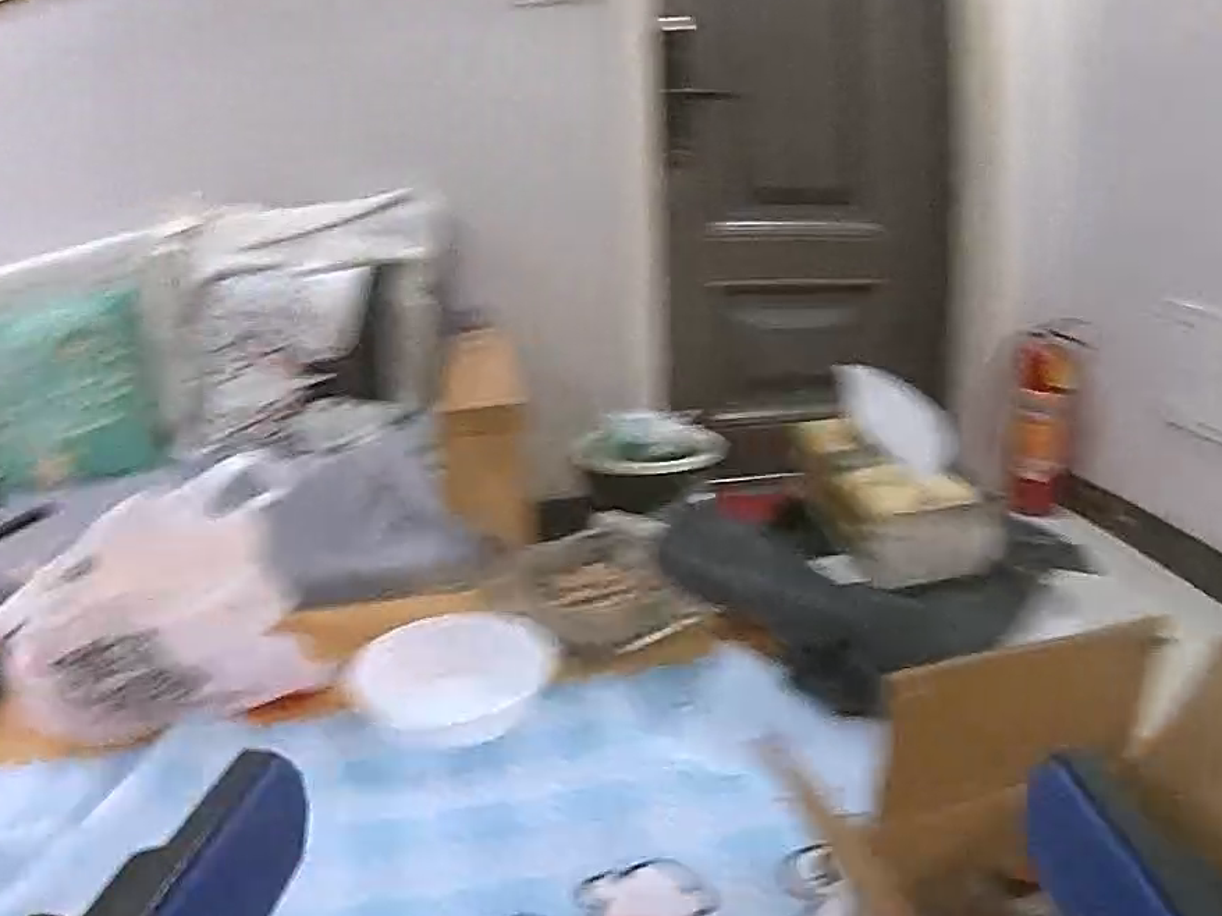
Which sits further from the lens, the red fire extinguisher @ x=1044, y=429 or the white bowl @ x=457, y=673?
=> red fire extinguisher
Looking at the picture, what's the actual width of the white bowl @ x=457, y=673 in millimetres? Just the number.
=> 146
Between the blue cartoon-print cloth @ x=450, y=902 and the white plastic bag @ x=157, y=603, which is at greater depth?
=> white plastic bag
